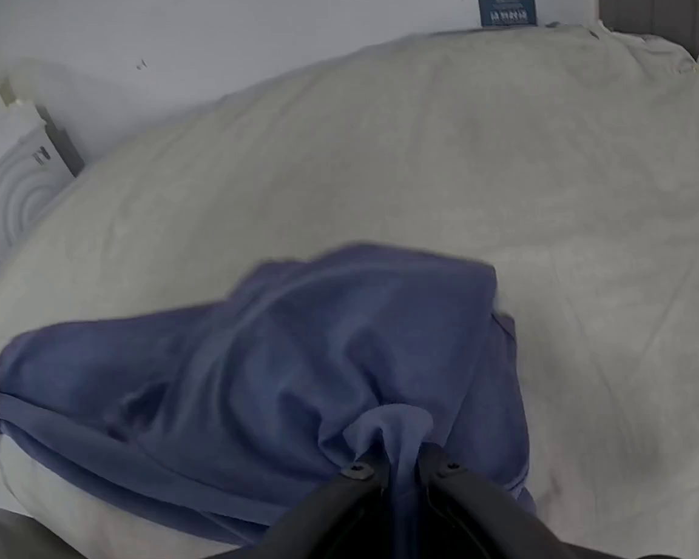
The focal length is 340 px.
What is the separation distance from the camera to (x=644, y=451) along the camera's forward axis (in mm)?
107

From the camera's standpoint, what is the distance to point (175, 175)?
0.538 metres

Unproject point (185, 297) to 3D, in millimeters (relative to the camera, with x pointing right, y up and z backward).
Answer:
(-151, -15, -298)

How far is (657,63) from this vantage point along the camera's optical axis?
1.146 feet

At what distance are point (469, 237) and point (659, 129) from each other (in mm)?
276

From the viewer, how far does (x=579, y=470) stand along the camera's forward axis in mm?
117

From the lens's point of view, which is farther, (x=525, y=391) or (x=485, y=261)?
(x=485, y=261)

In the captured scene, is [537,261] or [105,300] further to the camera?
[105,300]

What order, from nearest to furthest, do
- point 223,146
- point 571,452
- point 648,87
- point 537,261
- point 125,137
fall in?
point 571,452 → point 537,261 → point 648,87 → point 223,146 → point 125,137

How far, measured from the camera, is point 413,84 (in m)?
0.483

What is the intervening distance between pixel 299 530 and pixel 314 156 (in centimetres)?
39.3

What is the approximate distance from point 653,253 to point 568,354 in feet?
0.350

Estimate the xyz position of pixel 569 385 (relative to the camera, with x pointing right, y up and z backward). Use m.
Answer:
(0.110, -0.054, -0.145)

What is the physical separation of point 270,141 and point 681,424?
1.796 ft

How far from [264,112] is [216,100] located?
63.0 cm

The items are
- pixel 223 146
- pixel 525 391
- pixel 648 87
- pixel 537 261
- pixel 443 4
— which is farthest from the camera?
pixel 443 4

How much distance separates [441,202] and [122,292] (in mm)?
355

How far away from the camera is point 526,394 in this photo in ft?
0.495

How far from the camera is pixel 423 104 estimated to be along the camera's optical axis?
0.412 m

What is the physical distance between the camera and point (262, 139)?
50.3 cm

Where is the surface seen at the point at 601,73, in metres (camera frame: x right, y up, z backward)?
(0.358, 0.323, -0.362)

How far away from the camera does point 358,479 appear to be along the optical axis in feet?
0.260

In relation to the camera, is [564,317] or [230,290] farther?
[230,290]
